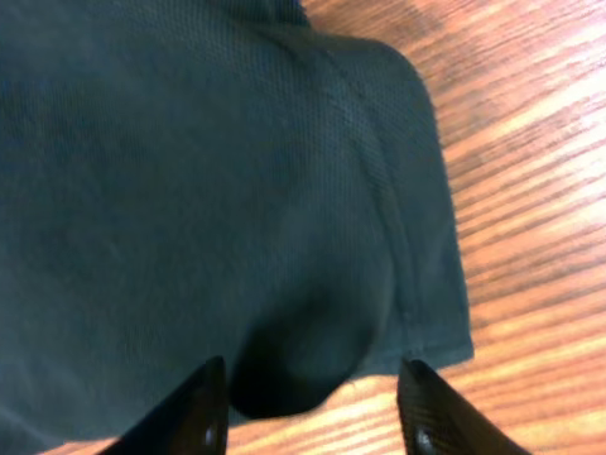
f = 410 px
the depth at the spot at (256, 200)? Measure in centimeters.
10.7

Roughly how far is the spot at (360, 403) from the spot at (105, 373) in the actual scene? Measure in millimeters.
92

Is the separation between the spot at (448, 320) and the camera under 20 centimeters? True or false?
true

